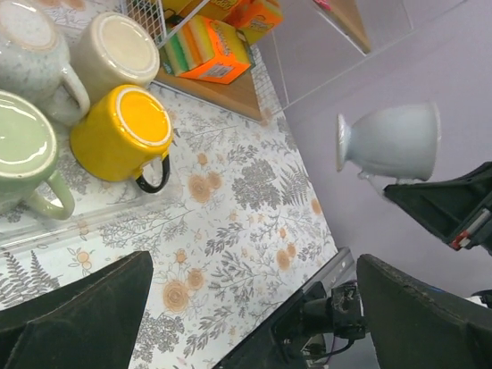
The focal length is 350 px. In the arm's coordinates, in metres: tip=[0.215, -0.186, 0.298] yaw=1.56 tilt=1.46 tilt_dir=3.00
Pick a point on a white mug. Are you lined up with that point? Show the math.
White mug: pixel (393, 142)
Going straight down, the gripper lands at: (11, 338)
Error right in the picture ≈ 0.185 m
Error up in the picture ≈ 0.183 m
Picture right, in the arm's axes = (cos(yaw), sin(yaw)) = (cos(1.56), sin(1.56)) = (0.011, 1.000)
Picture up, in the arm's axes = (-sin(yaw), cos(yaw)) = (-1.000, 0.011)
Move = error right * picture right + error up * picture up = 0.185 * (0.011, 1.000) + 0.183 * (-1.000, 0.011) = (-0.181, 0.187) m
New position = tip + move = (0.215, -0.186) + (-0.181, 0.187) = (0.034, 0.001) m
Length of the move = sqrt((-0.181)^2 + 0.187^2) = 0.260 m
Lined up (within 0.02 m)? 0.260 >= 0.02, so no
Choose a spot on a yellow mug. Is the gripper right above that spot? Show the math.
Yellow mug: pixel (125, 131)
Going straight down, the gripper lands at: (11, 338)
Error right in the picture ≈ 0.011 m
Error up in the picture ≈ 0.195 m
Picture right, in the arm's axes = (cos(yaw), sin(yaw)) = (cos(1.56), sin(1.56)) = (0.011, 1.000)
Picture up, in the arm's axes = (-sin(yaw), cos(yaw)) = (-1.000, 0.011)
Move = error right * picture right + error up * picture up = 0.011 * (0.011, 1.000) + 0.195 * (-1.000, 0.011) = (-0.195, 0.013) m
New position = tip + move = (0.215, -0.186) + (-0.195, 0.013) = (0.020, -0.173) m
Length of the move = sqrt((-0.195)^2 + 0.013^2) = 0.195 m
Lined up (within 0.02 m)? 0.195 >= 0.02, so no
